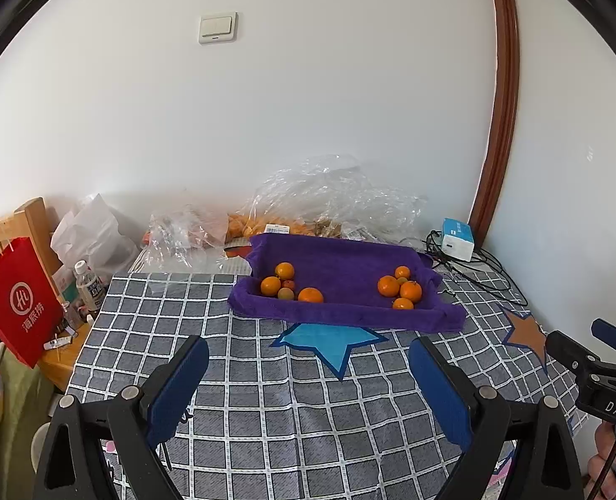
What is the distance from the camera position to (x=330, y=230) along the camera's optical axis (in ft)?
1.91

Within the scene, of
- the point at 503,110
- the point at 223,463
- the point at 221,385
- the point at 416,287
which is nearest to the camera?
the point at 223,463

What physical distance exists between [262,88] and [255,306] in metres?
0.48

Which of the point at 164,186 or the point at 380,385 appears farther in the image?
the point at 164,186

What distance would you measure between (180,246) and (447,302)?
0.53 m

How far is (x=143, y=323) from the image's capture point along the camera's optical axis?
33.8cm

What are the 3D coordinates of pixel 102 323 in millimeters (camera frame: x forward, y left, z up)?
(316, 343, -116)

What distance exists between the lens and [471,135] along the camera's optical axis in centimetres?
59.7

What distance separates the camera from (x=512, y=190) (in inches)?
22.41

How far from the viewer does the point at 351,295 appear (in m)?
0.44

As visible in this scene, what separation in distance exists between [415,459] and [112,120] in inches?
35.69

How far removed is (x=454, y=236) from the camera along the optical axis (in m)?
0.58

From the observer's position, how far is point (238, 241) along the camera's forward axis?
22.87 inches

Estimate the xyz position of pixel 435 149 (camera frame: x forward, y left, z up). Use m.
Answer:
(0.616, -0.353, 0.286)

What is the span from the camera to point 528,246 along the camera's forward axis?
516mm

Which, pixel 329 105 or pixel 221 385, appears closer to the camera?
pixel 221 385

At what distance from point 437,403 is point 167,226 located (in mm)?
533

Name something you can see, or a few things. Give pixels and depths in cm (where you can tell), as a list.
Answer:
- bench (270, 416): 24.6 cm
- plastic bottle (89, 287): 40.1 cm
- red paper bag (17, 302)
- purple towel (338, 264): 51.9 cm
